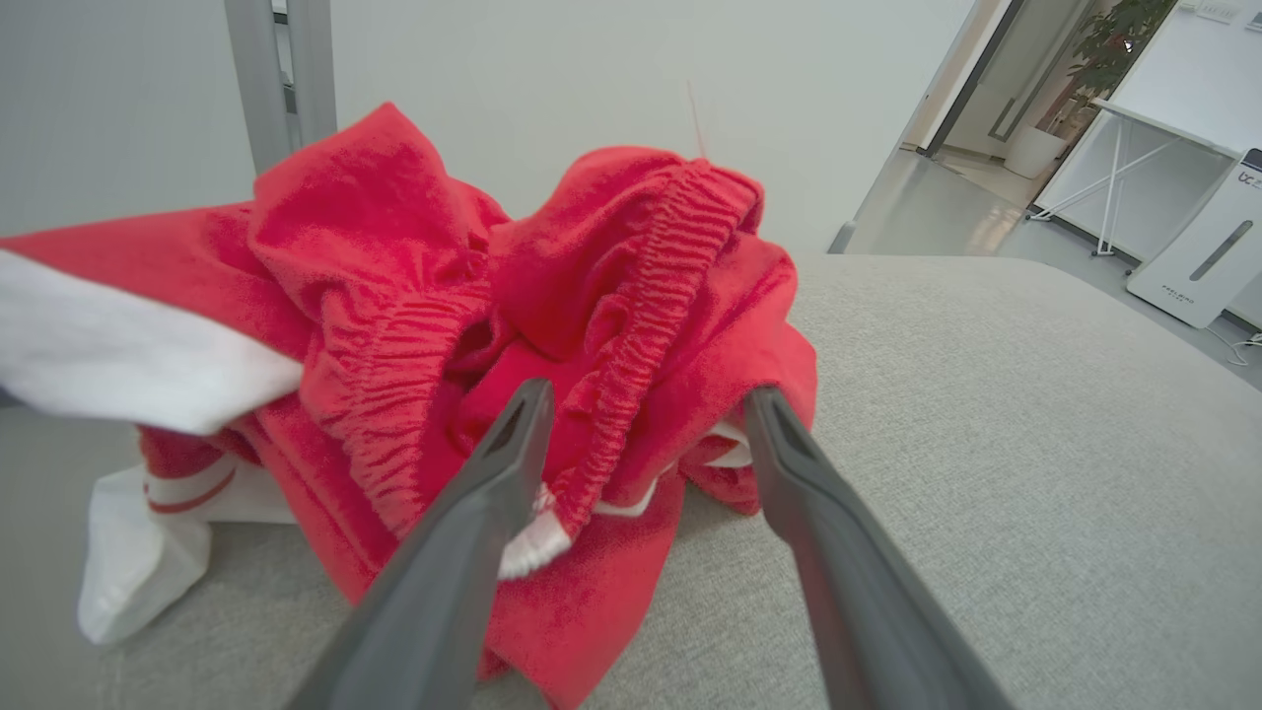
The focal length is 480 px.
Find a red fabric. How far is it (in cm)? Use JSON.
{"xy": [431, 302], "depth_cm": 11.3}
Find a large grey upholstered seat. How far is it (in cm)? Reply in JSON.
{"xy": [1040, 437], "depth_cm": 30.5}
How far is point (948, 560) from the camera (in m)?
0.209
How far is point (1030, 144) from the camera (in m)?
3.622
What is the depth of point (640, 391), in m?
0.107
